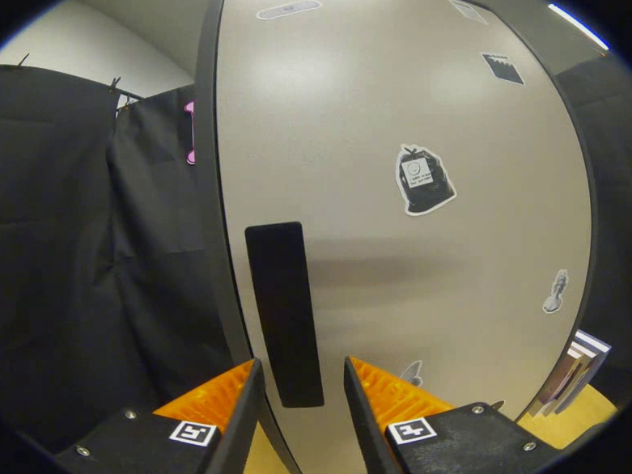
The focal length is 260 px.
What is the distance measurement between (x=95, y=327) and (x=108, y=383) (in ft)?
0.87

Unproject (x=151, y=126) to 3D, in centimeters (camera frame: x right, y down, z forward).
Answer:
(-72.5, -57.7, 92.1)

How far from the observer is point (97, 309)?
723mm

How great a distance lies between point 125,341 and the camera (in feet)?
2.57

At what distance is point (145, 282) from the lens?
34.28 inches

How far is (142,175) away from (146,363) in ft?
3.01

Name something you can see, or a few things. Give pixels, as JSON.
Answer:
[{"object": "black handle", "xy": [283, 314]}, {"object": "yellow worktop", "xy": [584, 415]}]

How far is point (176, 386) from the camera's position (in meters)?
0.84

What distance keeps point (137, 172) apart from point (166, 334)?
0.78 metres

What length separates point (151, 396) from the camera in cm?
77.0

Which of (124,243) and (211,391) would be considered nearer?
(211,391)

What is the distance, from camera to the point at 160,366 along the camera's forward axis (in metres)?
0.84

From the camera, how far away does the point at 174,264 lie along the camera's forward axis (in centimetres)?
88.6

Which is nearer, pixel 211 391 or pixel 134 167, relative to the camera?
pixel 211 391

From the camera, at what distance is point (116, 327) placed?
2.536 feet

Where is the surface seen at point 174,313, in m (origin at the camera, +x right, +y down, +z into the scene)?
(-0.544, 0.333, 0.877)
